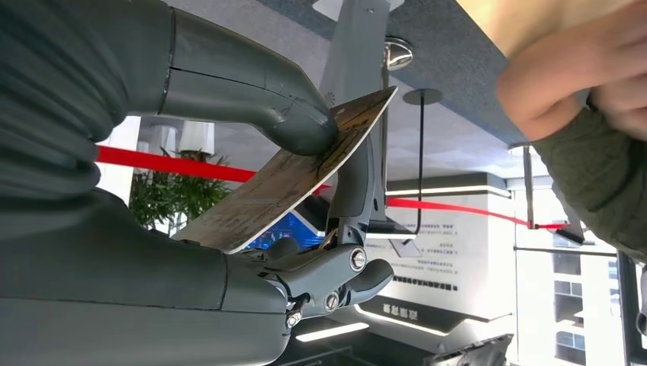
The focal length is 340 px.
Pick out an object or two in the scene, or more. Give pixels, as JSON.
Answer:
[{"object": "worn tan ID card", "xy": [290, 177]}]

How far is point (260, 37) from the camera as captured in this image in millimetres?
2424

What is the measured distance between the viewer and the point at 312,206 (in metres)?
1.510

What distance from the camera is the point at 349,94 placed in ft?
5.293
